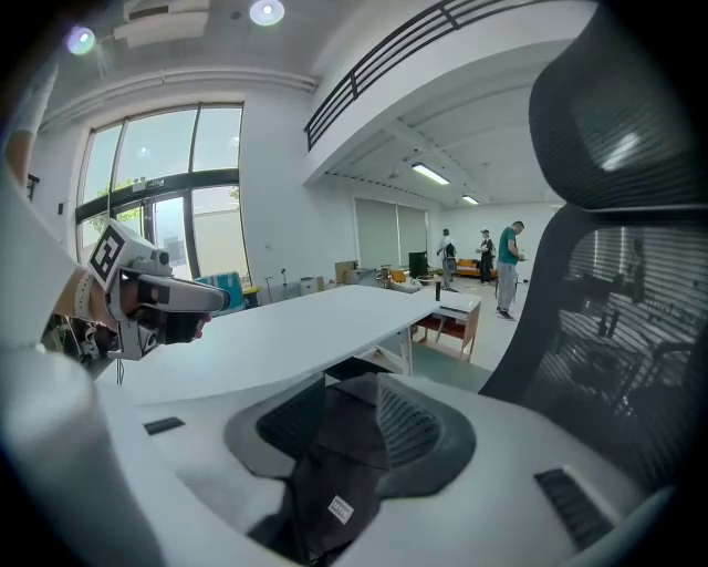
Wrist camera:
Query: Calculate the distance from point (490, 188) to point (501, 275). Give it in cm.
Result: Around 295 centimeters, point to point.
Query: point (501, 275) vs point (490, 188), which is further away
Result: It would be point (490, 188).
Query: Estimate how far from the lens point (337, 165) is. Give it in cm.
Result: About 267 centimeters from the camera.
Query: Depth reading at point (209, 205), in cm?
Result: Maybe 222 centimeters.
